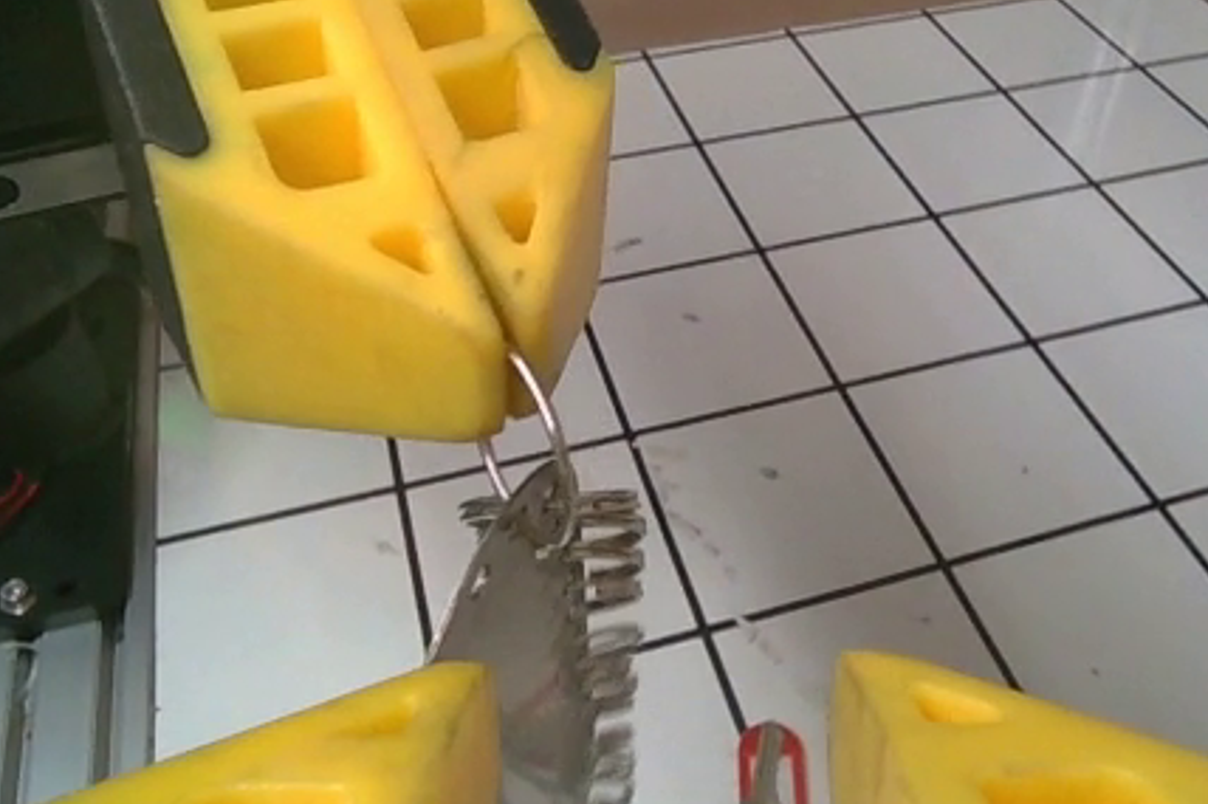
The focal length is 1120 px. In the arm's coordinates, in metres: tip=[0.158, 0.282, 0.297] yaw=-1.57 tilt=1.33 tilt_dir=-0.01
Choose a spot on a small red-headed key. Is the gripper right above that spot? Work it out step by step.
Small red-headed key: pixel (766, 794)
Going straight down, the gripper lands: below the image
Gap right in the image ≈ 0.047 m
Gap up in the image ≈ 0.128 m
Image right, in the arm's axes = (cos(yaw), sin(yaw)) = (cos(-1.57), sin(-1.57)) = (0.001, -1.000)
Image up, in the arm's axes = (-sin(yaw), cos(yaw)) = (1.000, 0.001)
Move = gap right × image right + gap up × image up = 0.047 × (0.001, -1.000) + 0.128 × (1.000, 0.001) = (0.128, -0.047) m
Goal = tip + move = (0.158, 0.282) + (0.128, -0.047) = (0.286, 0.235) m
Distance to move = √(0.128² + (-0.047)²) = 0.136 m
Lined up (within 0.02 m)? 0.136 ≥ 0.02, so no
